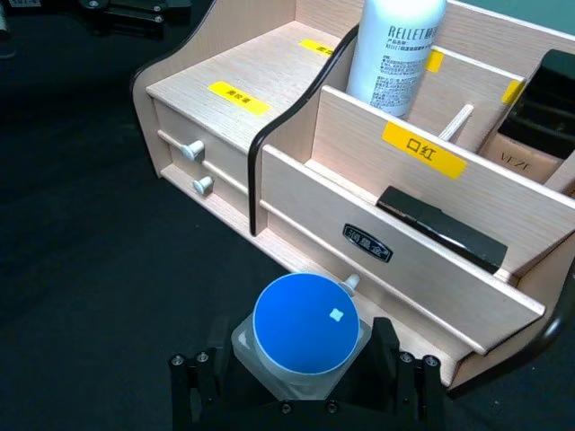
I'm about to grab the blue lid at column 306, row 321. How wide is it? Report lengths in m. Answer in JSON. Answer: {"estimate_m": 0.052}
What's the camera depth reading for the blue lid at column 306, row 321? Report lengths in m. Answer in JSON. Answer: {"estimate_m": 0.176}
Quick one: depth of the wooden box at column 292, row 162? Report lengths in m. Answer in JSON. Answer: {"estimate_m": 0.198}
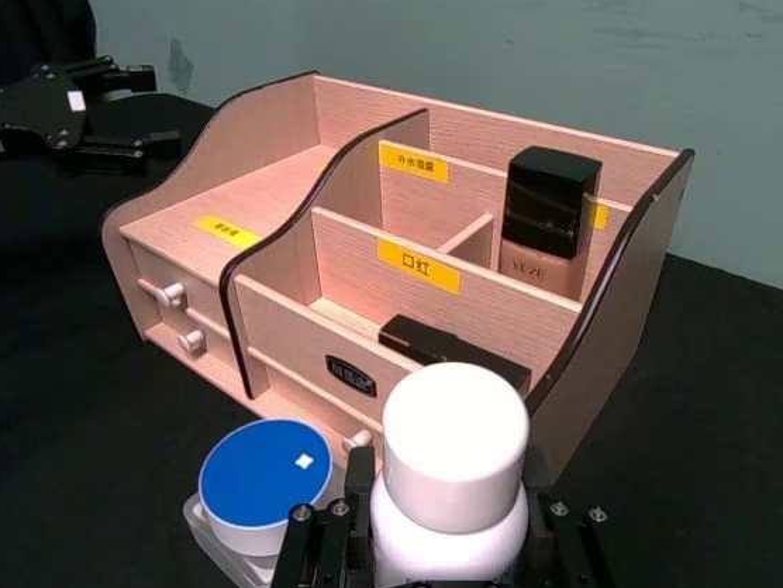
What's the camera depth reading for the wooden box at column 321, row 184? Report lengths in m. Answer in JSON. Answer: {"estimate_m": 0.309}
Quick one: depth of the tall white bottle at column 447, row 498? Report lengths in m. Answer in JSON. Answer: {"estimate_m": 0.117}
